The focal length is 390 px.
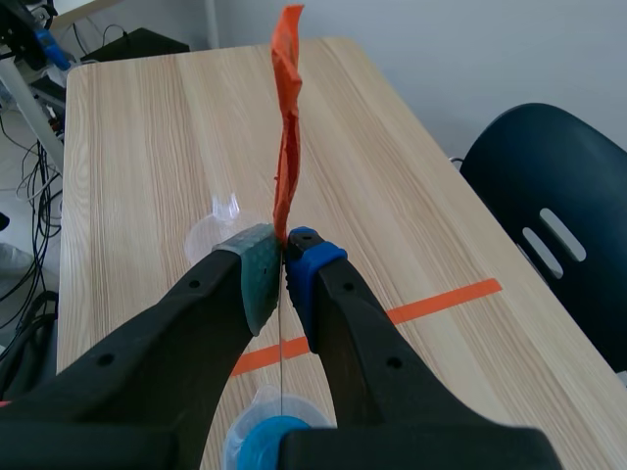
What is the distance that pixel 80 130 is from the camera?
0.638 metres

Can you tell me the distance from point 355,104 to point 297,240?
2.190 feet

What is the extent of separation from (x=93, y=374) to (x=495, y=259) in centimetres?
55.4

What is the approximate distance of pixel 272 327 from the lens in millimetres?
456

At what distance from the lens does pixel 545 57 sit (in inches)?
34.83

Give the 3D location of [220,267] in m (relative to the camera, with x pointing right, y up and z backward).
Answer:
(-0.024, -0.009, -0.095)

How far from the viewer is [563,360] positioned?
455 millimetres

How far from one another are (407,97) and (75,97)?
89.6 centimetres

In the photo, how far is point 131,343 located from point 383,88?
782 millimetres

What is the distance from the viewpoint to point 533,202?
69.0 centimetres

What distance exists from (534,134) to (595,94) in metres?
0.360

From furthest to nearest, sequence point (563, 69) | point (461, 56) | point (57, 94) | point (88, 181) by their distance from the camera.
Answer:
1. point (57, 94)
2. point (461, 56)
3. point (563, 69)
4. point (88, 181)

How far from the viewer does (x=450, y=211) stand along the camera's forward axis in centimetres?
58.4

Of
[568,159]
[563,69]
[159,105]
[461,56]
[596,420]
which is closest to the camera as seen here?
[596,420]

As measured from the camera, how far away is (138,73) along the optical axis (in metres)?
0.744

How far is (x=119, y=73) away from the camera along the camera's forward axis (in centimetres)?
74.0

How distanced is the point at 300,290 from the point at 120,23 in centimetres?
202.9

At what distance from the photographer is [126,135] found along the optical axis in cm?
63.7

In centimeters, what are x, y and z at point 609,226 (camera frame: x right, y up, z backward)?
(44.8, 1.0, -58.5)

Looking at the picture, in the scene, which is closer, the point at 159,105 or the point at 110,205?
the point at 110,205

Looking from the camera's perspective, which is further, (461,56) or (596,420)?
(461,56)

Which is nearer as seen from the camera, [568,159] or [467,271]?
[467,271]

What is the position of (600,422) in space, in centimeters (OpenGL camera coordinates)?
(30.9, -20.9, -41.6)
